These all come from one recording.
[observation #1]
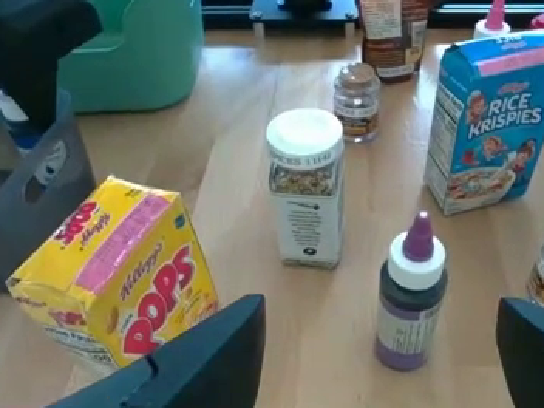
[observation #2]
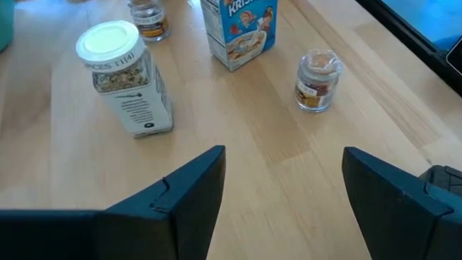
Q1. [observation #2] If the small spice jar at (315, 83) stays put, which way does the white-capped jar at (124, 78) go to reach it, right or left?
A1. right

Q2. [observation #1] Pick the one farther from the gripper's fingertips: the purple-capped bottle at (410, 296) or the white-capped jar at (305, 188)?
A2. white-capped jar

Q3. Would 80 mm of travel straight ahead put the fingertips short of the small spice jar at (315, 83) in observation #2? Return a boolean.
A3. true

